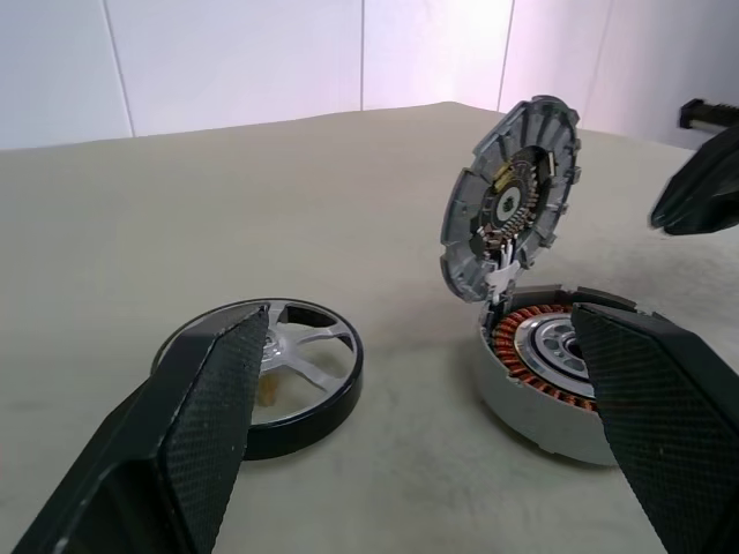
Is the spot at x=678, y=438 in excess of 3.1 centimeters from the lens? Reply YES or NO.

YES

Is the spot at x=572, y=275 in excess of 74 centimeters from the lens? Reply YES or NO.

NO

Is the spot at x=189, y=401 in excess of 10 centimeters from the lens? Reply YES or NO.

NO

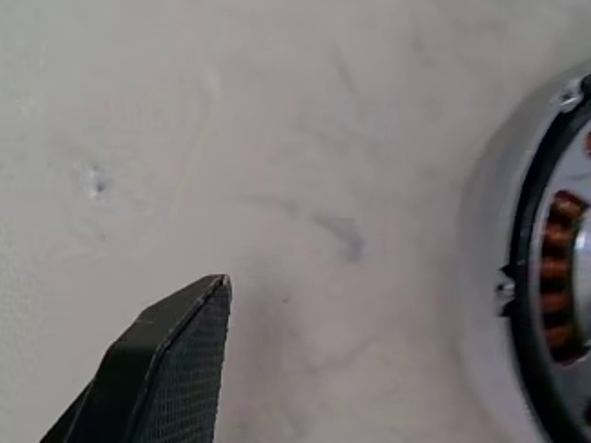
Is the spot at x=28, y=39 in excess of 22 centimeters from the lens? Reply YES or NO.

NO

Is the spot at x=147, y=137 in excess of 6 centimeters from the lens? Reply YES or NO.

YES

Is the spot at x=124, y=75 in excess of 30 centimeters from the lens? Reply YES or NO.

NO

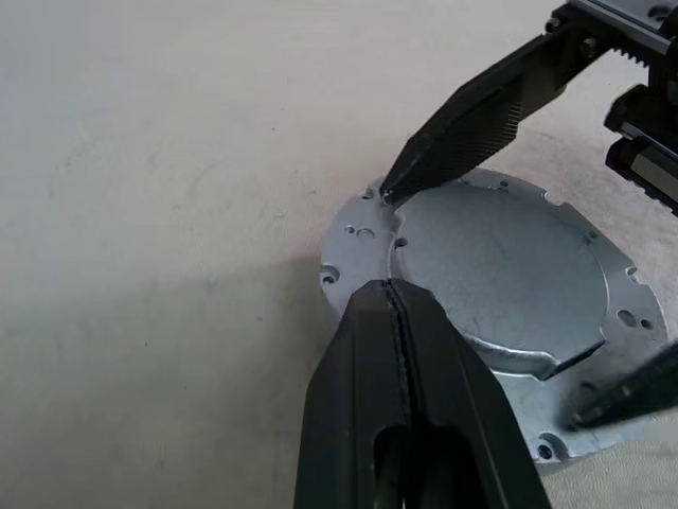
Is the spot at x=653, y=194 in excess of 6 centimeters from the lens? Reply YES or NO.

YES

Is the spot at x=107, y=133 in excess of 30 centimeters from the lens? Reply YES or NO.

NO

Is the spot at x=138, y=326 in excess of 30 centimeters from the lens? Reply YES or NO.

NO

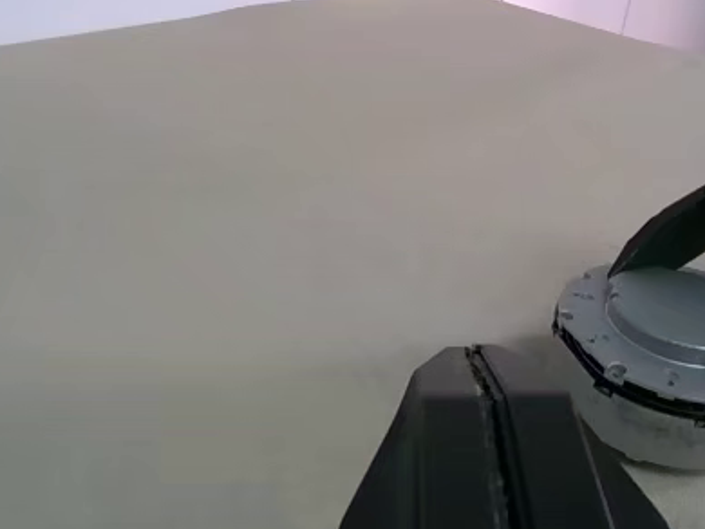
Is the spot at x=263, y=320 in excess of 20 centimeters from the lens? Reply YES or NO.

YES

Is the spot at x=362, y=309 in excess of 10 centimeters from the lens? Reply YES or NO.

YES

Is the spot at x=447, y=490 in excess of 13 centimeters from the lens? Reply YES or NO.

NO

